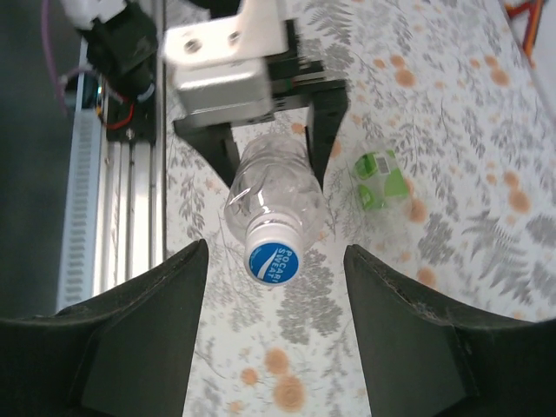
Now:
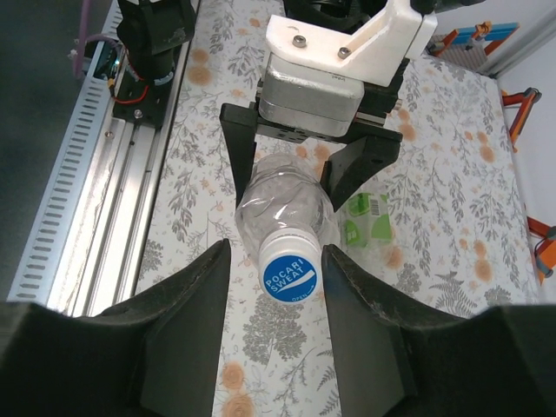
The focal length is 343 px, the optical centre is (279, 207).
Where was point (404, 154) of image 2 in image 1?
[406, 102]
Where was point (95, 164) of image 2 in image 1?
[103, 192]
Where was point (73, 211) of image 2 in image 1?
[93, 241]
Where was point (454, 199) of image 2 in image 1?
[472, 135]
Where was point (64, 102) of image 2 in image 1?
[61, 141]
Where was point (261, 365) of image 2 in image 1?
[301, 346]
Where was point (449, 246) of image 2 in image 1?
[476, 185]
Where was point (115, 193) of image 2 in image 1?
[128, 214]
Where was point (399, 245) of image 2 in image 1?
[420, 197]
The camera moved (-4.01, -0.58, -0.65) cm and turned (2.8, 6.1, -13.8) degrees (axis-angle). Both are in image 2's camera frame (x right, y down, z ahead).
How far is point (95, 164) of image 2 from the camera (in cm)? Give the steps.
In image 1: (103, 192)
Lens distortion: small
With the camera's turn undone = (103, 192) rotated by (-2.8, -6.1, 13.8) degrees = (63, 160)
Parallax in x = 63 − 95 = -32 px
Pixels from centre = 63 − 279 = -216 px
Depth = (focal length × move right − pixels from centre × move ahead) / parallax = (343 × (-4.01) − (-216) × (-0.65)) / (-32) = (-1375.43 − 140.4) / (-32) = -1515.83 / (-32) = 47.4 cm
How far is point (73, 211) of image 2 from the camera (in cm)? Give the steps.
In image 1: (93, 241)
Lens distortion: small
With the camera's turn undone = (93, 241) rotated by (-2.8, -6.1, 13.8) degrees = (37, 207)
Parallax in x = 37 − 73 = -36 px
Pixels from centre = 37 − 279 = -242 px
Depth = (focal length × move right − pixels from centre × move ahead) / parallax = (343 × (-4.01) − (-242) × (-0.65)) / (-36) = (-1375.43 − 157.3) / (-36) = -1532.73 / (-36) = 42.6 cm
